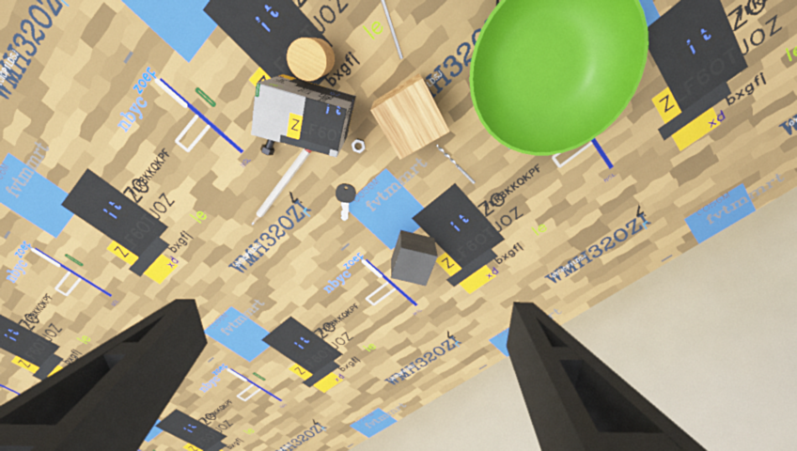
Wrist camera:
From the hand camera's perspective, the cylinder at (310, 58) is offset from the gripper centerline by 2.0 inches up.
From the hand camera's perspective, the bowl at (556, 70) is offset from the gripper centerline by 1.6 inches up.
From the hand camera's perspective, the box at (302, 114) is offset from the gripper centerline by 0.4 inches up.
